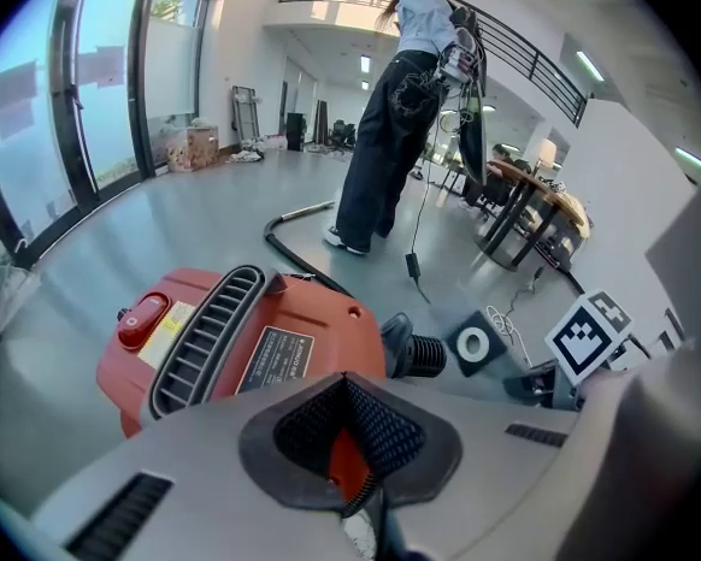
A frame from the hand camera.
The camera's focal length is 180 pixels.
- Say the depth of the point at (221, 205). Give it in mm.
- Around 1057mm.
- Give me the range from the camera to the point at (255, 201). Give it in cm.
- Maybe 118cm.
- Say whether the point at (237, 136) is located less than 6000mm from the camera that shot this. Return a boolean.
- True
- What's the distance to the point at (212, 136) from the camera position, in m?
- 1.64m from the camera.
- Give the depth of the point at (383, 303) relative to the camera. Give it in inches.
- Roughly 30in.
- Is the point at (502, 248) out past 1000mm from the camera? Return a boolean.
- True
